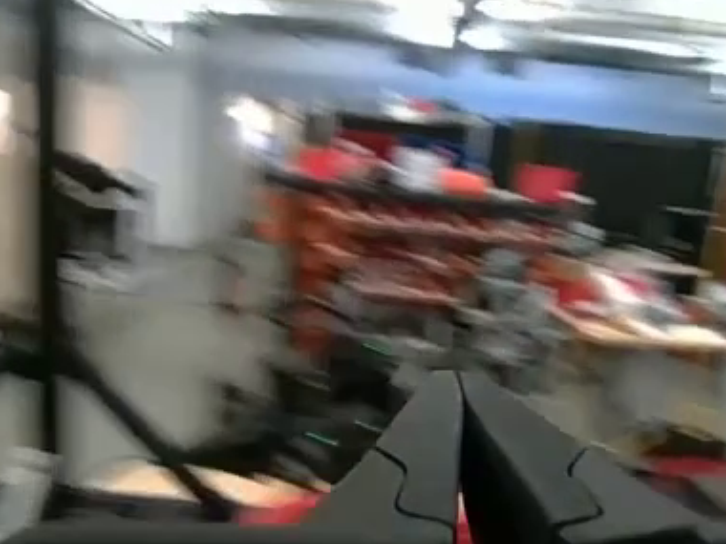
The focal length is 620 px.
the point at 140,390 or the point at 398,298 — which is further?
the point at 140,390

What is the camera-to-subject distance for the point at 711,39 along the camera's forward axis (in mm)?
4466

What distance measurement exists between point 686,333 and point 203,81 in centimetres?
424.0

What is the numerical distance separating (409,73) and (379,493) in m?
5.17

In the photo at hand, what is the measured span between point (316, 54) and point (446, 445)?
5292 mm

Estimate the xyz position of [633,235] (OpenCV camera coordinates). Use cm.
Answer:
(199.1, -26.7, 445.7)

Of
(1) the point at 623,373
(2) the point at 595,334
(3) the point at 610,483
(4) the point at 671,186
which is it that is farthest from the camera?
(4) the point at 671,186

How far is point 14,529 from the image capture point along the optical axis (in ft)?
2.19

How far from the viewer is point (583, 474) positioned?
6.5 cm

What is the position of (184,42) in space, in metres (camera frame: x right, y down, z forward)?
(-1.443, -1.856, 5.125)

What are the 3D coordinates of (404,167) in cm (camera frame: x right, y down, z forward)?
(15.5, -38.8, 230.4)

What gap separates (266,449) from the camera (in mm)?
641

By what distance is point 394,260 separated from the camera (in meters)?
2.30

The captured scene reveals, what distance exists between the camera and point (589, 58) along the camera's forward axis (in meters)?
4.72

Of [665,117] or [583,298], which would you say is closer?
[583,298]

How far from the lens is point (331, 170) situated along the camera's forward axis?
2416 millimetres

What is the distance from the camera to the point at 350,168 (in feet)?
7.77

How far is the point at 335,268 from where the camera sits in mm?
2414

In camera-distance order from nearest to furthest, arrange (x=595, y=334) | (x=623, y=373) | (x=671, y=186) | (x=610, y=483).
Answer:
(x=610, y=483)
(x=595, y=334)
(x=623, y=373)
(x=671, y=186)

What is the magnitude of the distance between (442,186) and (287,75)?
10.644 feet

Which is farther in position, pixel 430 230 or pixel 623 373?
pixel 623 373

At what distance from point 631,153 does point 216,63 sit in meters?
3.33

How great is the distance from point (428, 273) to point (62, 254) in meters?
1.69
